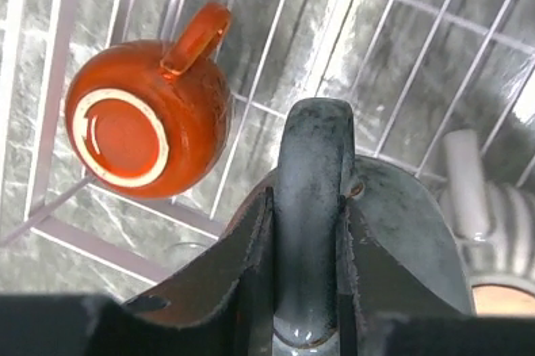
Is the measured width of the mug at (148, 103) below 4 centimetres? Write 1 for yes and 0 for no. 0
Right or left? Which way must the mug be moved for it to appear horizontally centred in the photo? Right.
